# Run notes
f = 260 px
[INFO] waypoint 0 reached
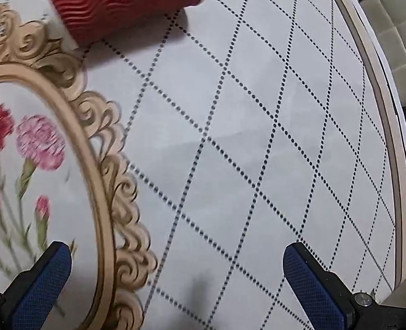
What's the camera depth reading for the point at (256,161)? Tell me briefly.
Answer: Close to 21.1 cm.
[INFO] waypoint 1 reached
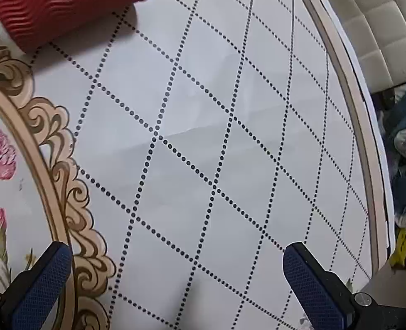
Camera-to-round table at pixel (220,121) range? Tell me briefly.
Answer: Somewhere near 21.1 cm.
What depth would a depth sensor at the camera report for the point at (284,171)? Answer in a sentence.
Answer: That's 23.2 cm.
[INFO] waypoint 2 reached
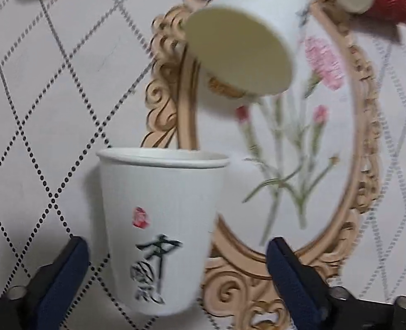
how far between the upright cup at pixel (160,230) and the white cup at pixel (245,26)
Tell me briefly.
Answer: Somewhere around 11.0 cm.
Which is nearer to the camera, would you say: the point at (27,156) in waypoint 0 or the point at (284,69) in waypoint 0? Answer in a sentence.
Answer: The point at (27,156) in waypoint 0 is in front.
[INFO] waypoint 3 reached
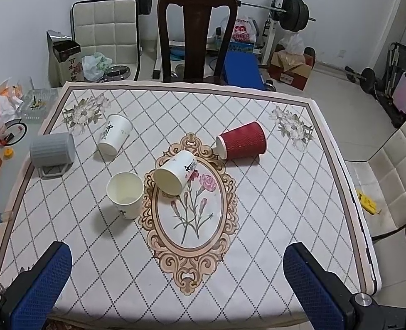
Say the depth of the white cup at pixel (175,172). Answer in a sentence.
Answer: It's roughly 52.4 cm from the lens.
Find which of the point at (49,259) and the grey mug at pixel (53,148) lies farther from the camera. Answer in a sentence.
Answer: The grey mug at pixel (53,148) is further.
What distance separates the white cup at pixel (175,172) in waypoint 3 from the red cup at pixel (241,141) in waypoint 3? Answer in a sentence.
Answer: I get 18.6 cm.
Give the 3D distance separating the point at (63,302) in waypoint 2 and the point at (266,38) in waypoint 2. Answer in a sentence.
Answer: The distance is about 15.0 cm.
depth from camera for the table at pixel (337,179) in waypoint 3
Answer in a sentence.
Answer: Its depth is about 66.0 cm.
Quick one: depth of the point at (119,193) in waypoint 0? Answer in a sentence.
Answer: Its depth is about 17.9 cm.
